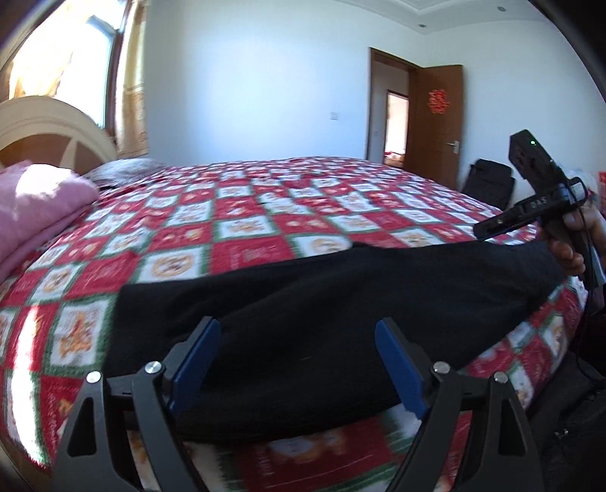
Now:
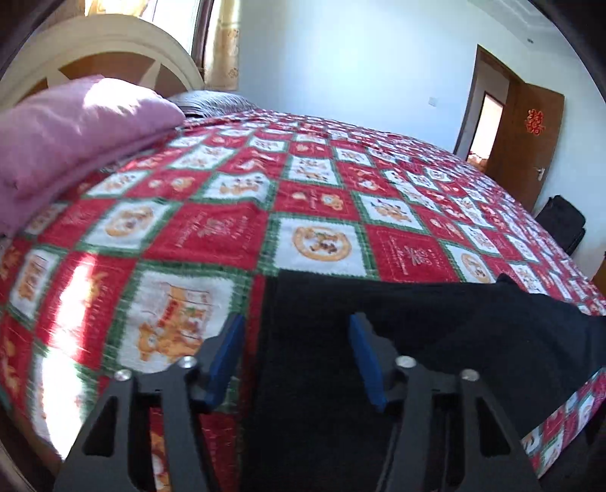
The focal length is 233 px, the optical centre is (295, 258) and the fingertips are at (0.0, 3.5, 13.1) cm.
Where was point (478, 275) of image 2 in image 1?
[328, 252]
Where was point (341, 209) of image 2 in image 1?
[197, 238]
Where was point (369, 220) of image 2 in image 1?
[219, 239]
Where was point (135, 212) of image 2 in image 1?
[60, 274]
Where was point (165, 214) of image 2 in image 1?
[78, 271]
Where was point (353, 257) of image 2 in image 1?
[192, 268]
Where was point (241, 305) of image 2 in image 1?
[111, 312]
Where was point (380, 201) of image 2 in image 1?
[239, 221]
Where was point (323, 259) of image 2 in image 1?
[169, 275]
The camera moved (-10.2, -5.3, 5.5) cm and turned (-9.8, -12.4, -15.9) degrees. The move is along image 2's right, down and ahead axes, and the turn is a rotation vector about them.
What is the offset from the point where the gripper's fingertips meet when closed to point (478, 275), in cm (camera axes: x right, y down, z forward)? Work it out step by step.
Match in image 1: (328, 252)
Lens distortion: too large to triangulate
Estimated depth ≈ 20.5 cm
Right of the camera ≈ 20.8 cm
Down from the camera ≈ 1.9 cm
Offset = (right, down, depth) − fingertips = (20.8, 1.9, 20.5) − (0.0, 3.5, 13.1) = (20.8, -1.6, 7.4) cm
Would closing now pinch that exact spot? no
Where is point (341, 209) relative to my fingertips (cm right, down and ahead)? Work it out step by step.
Match in image 1: (197, 238)
Lens distortion: too large to triangulate
Estimated depth ≈ 25.8 cm
Right of the camera = (x − centre x) × depth / focal length = (341 − 295) × 25.8 / 233 = 5.1 cm
Down from the camera = (y − centre y) × depth / focal length = (209 − 258) × 25.8 / 233 = -5.4 cm
Offset = (right, down, depth) − fingertips = (5.1, -5.4, 25.8) − (0.0, 3.5, 13.1) = (5.1, -8.9, 12.7) cm
Would closing now pinch that exact spot? no
